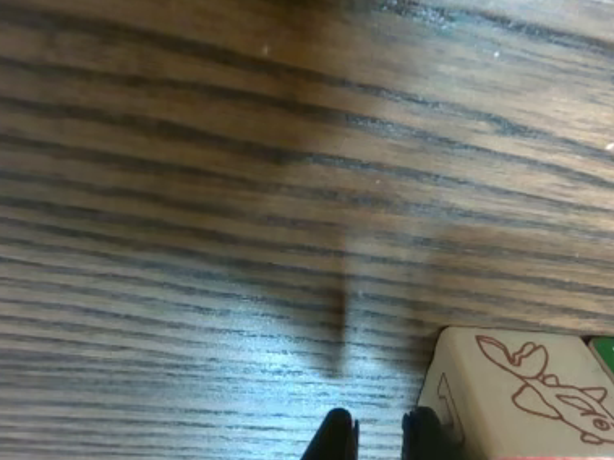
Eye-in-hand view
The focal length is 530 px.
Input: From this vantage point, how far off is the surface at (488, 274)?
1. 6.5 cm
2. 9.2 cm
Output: 2.
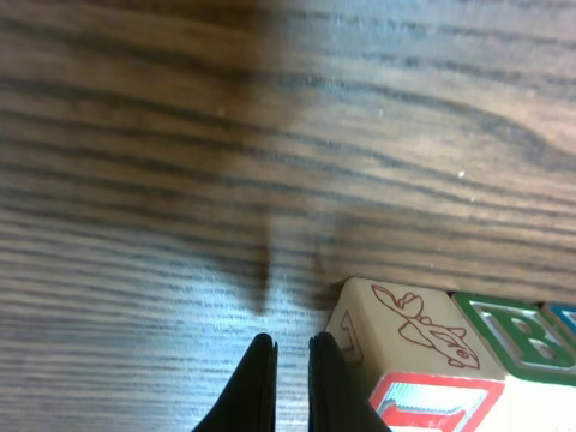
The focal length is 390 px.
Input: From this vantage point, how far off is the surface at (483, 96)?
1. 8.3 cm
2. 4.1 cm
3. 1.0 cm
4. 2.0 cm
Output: 1.
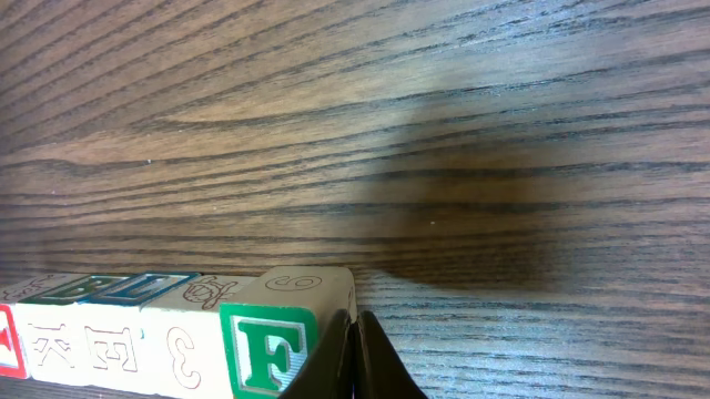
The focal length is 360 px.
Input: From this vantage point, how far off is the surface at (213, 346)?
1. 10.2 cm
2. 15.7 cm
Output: 1.
